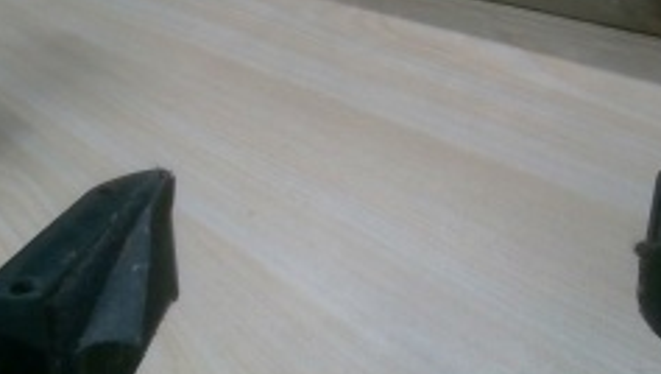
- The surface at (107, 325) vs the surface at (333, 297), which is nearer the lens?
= surface at (107, 325)
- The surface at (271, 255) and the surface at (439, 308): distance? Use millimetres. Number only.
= 65
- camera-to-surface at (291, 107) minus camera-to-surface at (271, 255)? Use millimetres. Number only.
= 57
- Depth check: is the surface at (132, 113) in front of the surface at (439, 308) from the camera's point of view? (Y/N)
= N
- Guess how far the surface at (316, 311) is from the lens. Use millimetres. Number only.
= 199
